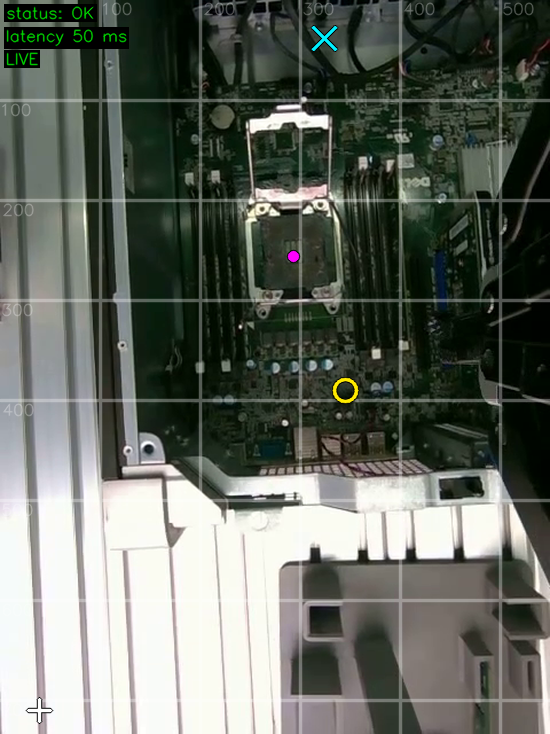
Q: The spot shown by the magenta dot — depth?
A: 14.3 inches
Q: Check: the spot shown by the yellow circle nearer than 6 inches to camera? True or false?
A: false
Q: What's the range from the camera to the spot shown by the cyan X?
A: 15.0 inches
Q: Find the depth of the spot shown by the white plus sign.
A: 15.0 inches
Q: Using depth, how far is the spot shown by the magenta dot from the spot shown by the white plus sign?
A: 17.2 inches
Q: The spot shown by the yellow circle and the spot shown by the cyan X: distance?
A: 11.8 inches
